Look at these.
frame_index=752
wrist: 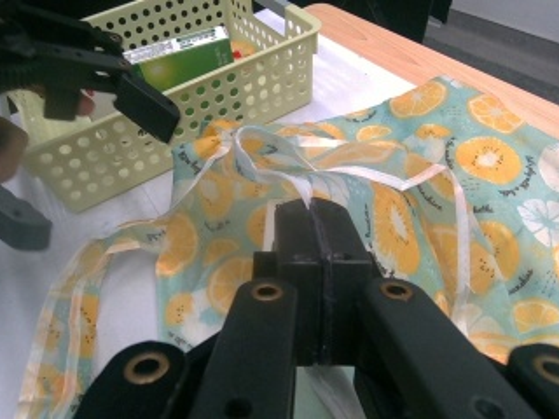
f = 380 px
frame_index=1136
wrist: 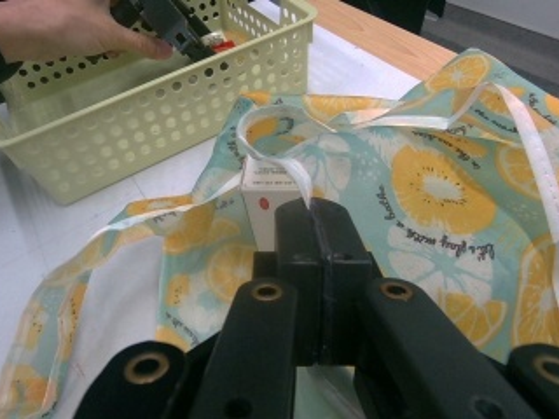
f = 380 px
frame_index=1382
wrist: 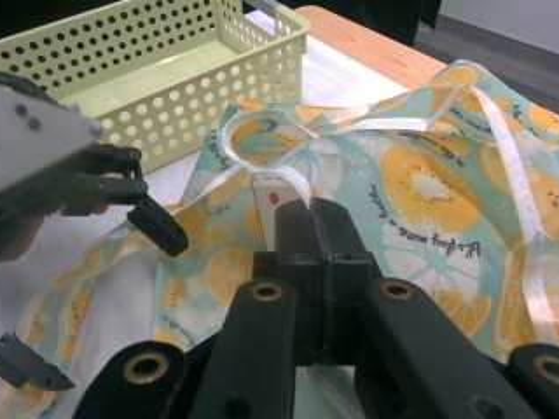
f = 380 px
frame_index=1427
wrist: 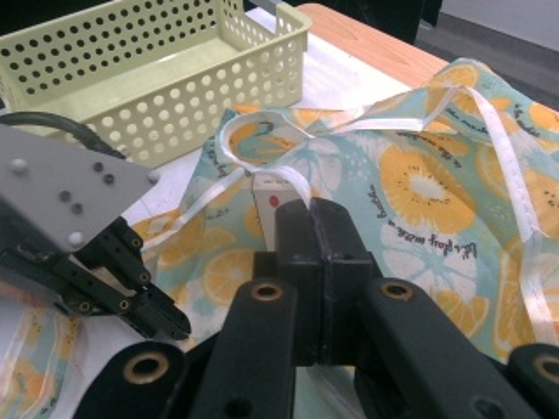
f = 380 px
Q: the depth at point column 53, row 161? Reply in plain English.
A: Point column 53, row 161 sits about 16.3cm away.
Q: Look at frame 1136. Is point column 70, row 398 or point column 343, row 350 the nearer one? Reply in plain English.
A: Point column 343, row 350, I think.
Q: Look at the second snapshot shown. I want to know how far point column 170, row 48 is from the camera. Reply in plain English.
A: Close to 39.3cm.
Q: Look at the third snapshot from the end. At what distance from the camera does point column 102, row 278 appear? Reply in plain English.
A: Looks like 28.6cm.
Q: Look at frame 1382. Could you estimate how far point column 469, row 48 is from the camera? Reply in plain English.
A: Close to 165.5cm.
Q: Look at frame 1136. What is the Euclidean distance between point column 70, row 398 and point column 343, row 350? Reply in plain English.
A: The distance is about 22.8cm.
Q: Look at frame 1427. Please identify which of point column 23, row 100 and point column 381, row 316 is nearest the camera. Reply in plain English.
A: Closer: point column 381, row 316
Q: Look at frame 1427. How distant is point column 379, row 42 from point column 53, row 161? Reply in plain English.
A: Around 47.5cm.
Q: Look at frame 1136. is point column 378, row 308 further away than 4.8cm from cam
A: Yep
